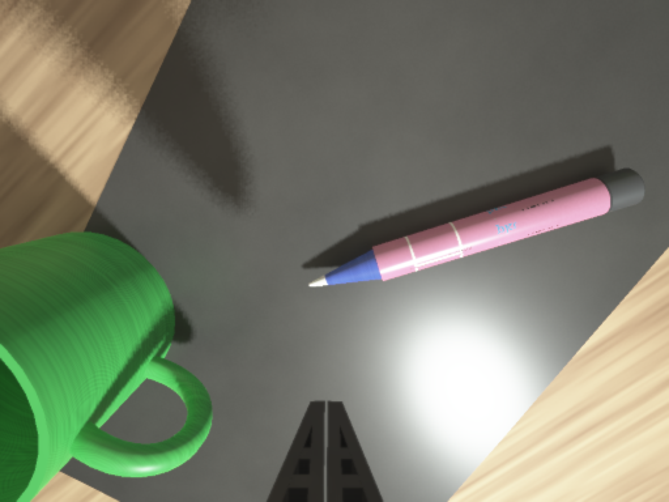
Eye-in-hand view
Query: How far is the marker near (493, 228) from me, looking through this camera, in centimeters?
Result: approx. 15.1 centimeters
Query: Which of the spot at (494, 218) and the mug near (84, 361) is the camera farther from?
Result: the spot at (494, 218)
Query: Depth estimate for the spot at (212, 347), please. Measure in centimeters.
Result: approx. 18.4 centimeters
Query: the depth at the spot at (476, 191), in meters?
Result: approx. 0.163 meters
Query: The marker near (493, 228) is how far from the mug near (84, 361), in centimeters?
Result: approx. 15.6 centimeters
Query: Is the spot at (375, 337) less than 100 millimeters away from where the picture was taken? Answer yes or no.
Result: no
